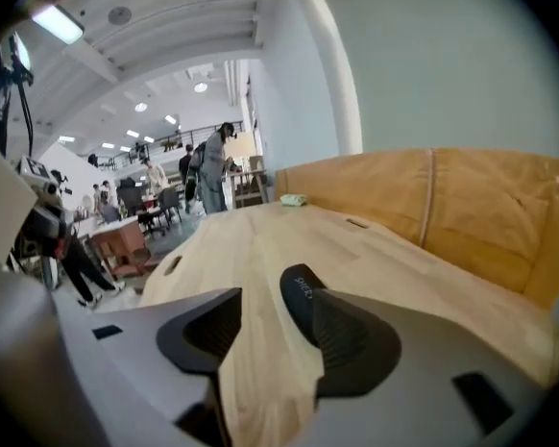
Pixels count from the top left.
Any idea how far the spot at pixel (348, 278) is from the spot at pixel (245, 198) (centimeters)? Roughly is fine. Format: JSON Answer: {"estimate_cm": 185}
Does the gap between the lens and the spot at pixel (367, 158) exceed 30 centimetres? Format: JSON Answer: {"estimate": true}
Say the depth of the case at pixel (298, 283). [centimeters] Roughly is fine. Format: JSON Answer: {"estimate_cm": 18}
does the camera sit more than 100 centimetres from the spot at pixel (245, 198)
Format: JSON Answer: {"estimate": true}
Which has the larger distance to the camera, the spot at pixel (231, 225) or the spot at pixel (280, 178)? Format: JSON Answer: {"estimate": "spot at pixel (280, 178)"}
